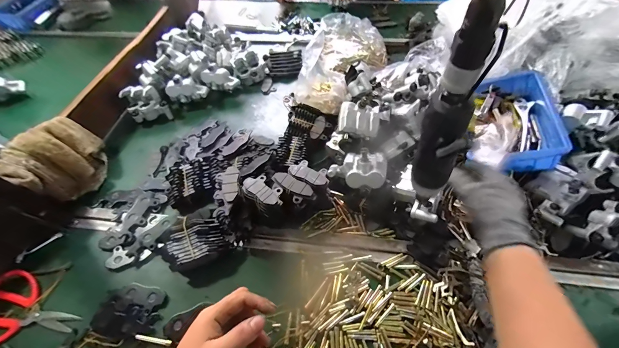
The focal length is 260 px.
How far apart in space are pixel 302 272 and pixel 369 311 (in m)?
0.12

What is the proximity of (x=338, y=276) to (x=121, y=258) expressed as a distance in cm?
37.1

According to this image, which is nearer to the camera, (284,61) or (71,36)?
(284,61)

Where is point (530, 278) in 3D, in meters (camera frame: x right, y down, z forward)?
(0.226, 0.107, 0.270)

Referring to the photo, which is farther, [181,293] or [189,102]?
[189,102]

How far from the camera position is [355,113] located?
0.48 meters

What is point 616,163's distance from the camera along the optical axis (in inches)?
16.40

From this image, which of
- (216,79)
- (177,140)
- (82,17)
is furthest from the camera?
(82,17)

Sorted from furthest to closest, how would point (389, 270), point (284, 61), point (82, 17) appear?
point (82, 17) > point (284, 61) > point (389, 270)

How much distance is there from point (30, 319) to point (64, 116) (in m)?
0.36

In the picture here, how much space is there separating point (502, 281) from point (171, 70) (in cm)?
78.3

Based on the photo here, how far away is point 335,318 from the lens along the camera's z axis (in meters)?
0.39

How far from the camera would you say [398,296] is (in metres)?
0.41

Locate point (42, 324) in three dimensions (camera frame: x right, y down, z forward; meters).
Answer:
(-0.410, 0.230, 0.405)

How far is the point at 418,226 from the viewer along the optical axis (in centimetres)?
47.5

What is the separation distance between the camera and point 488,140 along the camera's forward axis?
0.47 metres

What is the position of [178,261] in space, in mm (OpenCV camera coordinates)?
(-204, 136, 412)

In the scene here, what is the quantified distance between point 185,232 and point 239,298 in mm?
201

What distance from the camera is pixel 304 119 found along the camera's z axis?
601 millimetres

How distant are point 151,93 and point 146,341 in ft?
1.67

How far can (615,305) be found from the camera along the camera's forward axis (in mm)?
397

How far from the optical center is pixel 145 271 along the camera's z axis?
44.9 centimetres

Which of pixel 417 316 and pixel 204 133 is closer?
pixel 417 316
